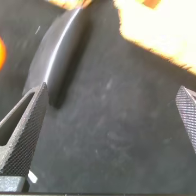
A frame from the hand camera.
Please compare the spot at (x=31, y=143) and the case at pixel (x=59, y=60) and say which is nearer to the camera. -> The spot at (x=31, y=143).
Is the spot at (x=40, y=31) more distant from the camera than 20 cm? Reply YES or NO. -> YES.
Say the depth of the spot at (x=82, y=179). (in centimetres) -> 25 cm.
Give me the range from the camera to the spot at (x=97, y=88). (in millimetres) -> 285 mm.
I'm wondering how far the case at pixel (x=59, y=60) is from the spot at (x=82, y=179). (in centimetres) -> 18 cm.
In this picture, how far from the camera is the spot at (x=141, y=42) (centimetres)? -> 28 cm.
